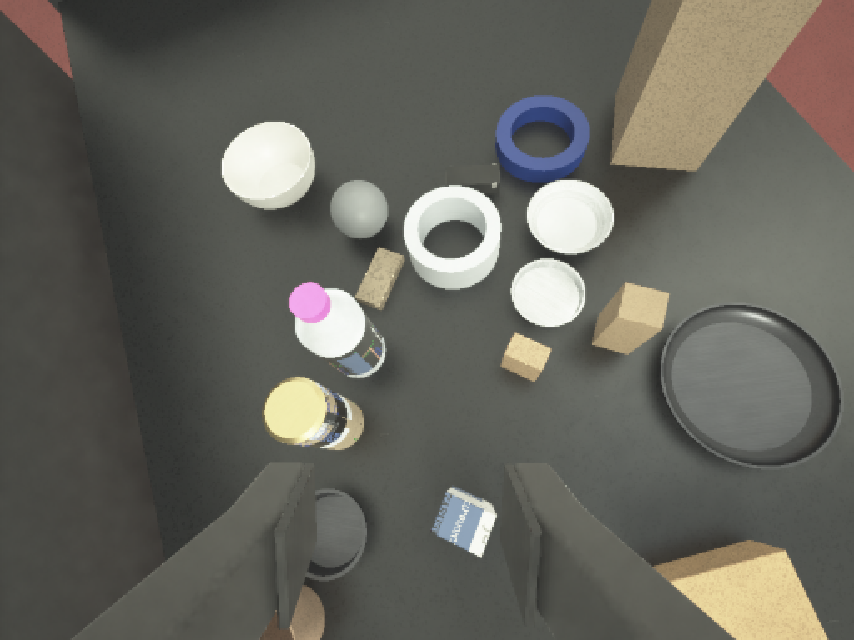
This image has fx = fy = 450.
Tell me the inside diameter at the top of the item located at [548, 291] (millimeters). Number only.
74
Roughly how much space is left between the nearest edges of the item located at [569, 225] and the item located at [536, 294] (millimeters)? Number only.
9
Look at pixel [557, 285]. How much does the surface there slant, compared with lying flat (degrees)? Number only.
0
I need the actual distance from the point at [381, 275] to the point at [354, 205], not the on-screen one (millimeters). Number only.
83
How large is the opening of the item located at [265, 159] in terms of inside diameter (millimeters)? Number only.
108
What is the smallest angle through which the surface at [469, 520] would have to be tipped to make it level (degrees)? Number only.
0
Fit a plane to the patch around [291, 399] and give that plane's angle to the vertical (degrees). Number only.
90
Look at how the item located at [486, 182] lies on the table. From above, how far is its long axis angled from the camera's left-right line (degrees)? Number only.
2
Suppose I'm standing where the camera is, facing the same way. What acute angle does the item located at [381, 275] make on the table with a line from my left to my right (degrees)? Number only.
68
